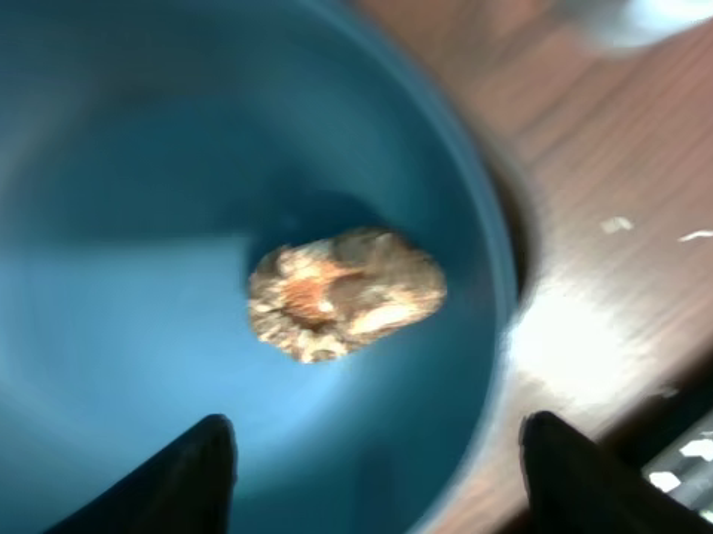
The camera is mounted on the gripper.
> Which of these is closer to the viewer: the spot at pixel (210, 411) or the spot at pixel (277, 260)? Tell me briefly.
Going with the spot at pixel (277, 260).
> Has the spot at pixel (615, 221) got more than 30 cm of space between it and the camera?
No
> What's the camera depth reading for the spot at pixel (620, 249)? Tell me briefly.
18.7 cm or so.
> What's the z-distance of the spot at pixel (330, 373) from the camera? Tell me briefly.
The depth is 19.0 cm.
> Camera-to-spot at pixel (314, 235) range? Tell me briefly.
It's 17.6 cm away.
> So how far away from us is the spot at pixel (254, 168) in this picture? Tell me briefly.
Approximately 17.1 cm.
